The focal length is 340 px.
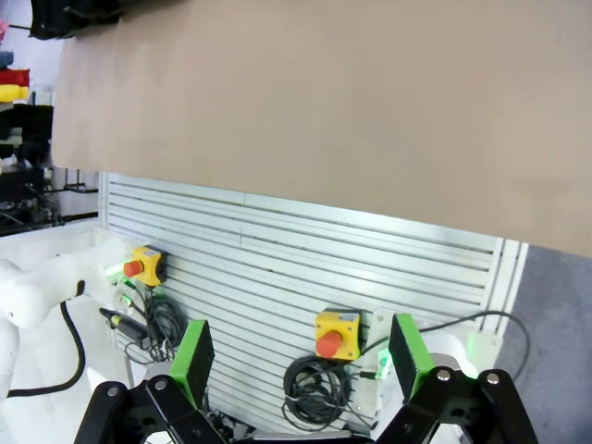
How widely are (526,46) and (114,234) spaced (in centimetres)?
101.7

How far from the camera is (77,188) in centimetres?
202.4

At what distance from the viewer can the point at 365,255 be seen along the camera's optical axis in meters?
0.580

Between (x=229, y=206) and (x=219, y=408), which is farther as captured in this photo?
(x=219, y=408)

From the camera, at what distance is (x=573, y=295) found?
3.428 feet

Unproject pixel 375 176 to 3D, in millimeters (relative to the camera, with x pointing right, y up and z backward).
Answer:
(100, 65, -418)

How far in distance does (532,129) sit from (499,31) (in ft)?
0.428

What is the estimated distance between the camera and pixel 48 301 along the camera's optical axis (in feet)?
1.959

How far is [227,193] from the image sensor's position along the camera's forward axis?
0.684m

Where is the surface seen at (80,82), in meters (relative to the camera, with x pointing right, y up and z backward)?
(-0.536, 0.360, -0.662)

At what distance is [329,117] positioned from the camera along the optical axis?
430mm

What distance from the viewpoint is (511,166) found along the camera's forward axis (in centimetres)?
34.3

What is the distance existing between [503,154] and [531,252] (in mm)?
1038

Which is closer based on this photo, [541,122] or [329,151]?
[541,122]

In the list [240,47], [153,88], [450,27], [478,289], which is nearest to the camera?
[450,27]

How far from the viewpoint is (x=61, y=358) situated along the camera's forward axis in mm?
1031

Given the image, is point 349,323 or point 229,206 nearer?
point 349,323

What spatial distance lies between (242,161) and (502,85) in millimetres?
376

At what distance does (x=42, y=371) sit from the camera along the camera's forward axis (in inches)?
37.18

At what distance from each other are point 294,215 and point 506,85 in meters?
0.421

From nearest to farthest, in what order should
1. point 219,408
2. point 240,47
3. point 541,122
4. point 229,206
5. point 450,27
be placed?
point 541,122 < point 450,27 < point 240,47 < point 229,206 < point 219,408

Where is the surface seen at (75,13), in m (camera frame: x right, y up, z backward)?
(-0.429, 0.417, -0.456)

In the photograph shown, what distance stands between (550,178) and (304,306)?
48.6cm
